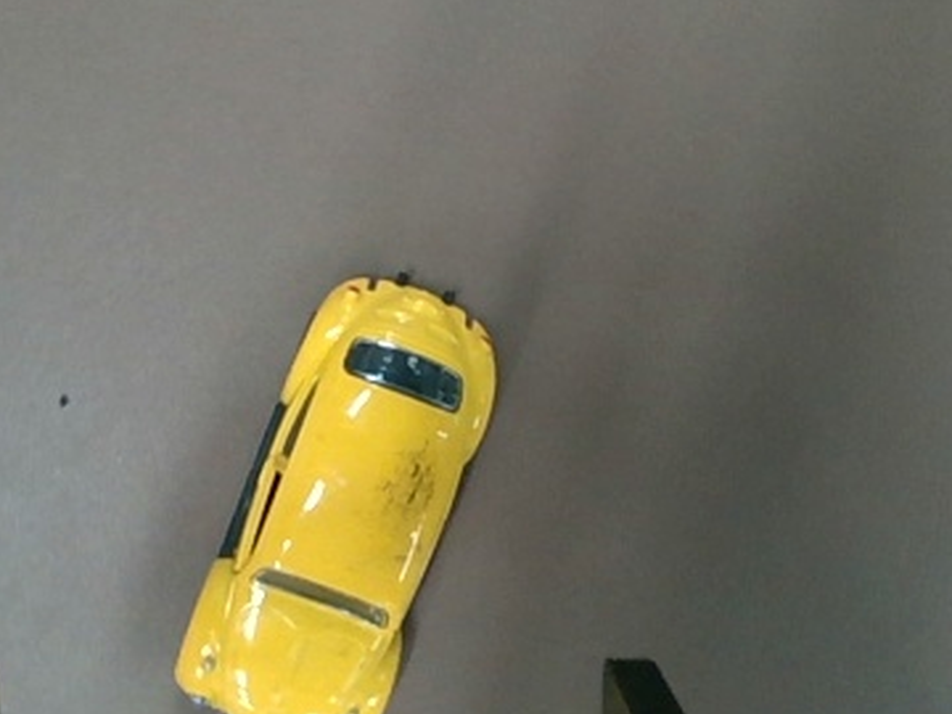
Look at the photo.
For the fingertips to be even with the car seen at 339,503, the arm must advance 2.3 in.
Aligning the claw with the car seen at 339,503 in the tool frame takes 0.2 in to the right and 0.5 in up.
